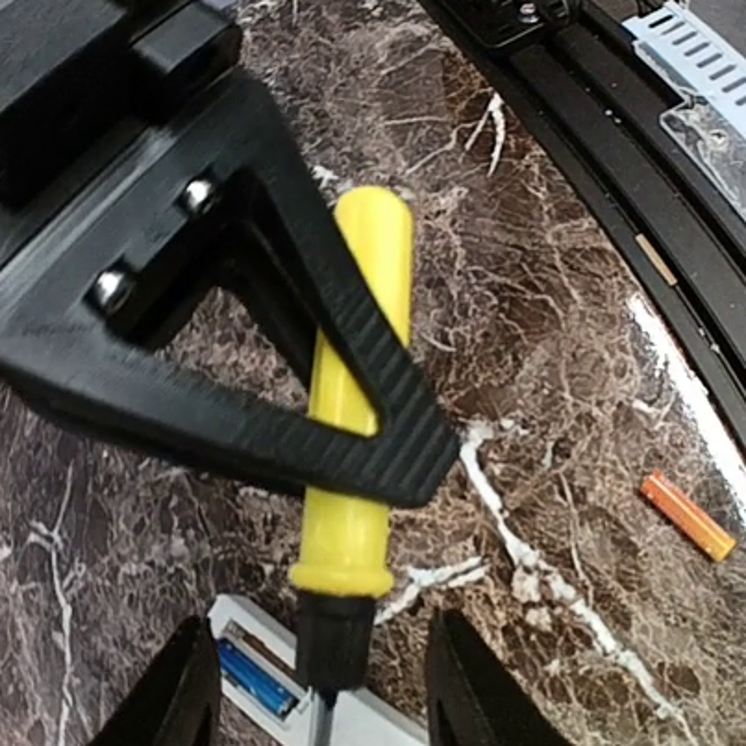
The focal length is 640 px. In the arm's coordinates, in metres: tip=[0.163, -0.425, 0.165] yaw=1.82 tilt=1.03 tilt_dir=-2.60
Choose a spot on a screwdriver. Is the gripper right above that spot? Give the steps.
Screwdriver: at (343, 578)
Spot straight below the gripper: (341, 640)
Gap right in the image ≈ 0.002 m
Gap up in the image ≈ 0.011 m
Image right, in the arm's axes = (cos(yaw), sin(yaw)) = (cos(1.82), sin(1.82)) = (-0.247, 0.969)
Image up, in the arm's axes = (-sin(yaw), cos(yaw)) = (-0.969, -0.247)
Move = gap right · image right + gap up · image up = 0.002 · (-0.247, 0.969) + 0.011 · (-0.969, -0.247) = (-0.011, -0.001) m
New position = tip + move = (0.163, -0.425) + (-0.011, -0.001) = (0.152, -0.426) m
Distance to move = √((-0.011)² + (-0.001)²) = 0.011 m
Lined up (within 0.02 m)? 0.011 < 0.02, so yes
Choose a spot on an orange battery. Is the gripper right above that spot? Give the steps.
Orange battery: at (659, 491)
Spot straight below the gripper: (341, 640)
Gap right in the image ≈ 0.069 m
Gap up in the image ≈ 0.043 m
Image right, in the arm's axes = (cos(yaw), sin(yaw)) = (cos(1.82), sin(1.82)) = (-0.247, 0.969)
Image up, in the arm's axes = (-sin(yaw), cos(yaw)) = (-0.969, -0.247)
Move = gap right · image right + gap up · image up = 0.069 · (-0.247, 0.969) + 0.043 · (-0.969, -0.247) = (-0.059, 0.056) m
New position = tip + move = (0.163, -0.425) + (-0.059, 0.056) = (0.104, -0.369) m
Distance to move = √((-0.059)² + 0.056²) = 0.081 m
Lined up (within 0.02 m)? 0.081 ≥ 0.02, so no
